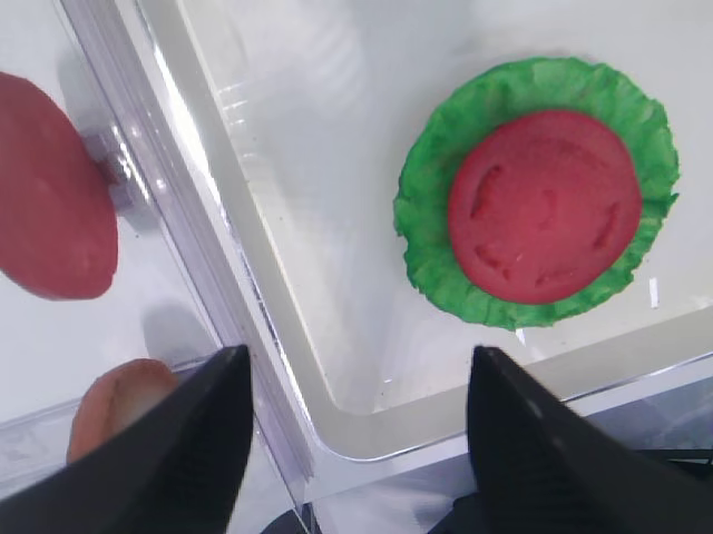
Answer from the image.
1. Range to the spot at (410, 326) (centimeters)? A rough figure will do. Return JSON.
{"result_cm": 27}
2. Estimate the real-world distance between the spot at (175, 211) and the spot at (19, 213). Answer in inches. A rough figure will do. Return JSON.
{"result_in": 3}
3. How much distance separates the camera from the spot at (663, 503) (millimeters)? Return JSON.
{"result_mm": 63}
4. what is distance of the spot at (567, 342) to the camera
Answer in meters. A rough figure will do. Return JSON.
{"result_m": 0.28}
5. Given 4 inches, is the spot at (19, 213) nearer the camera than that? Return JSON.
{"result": false}
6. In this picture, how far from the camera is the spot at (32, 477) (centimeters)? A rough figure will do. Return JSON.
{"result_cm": 28}
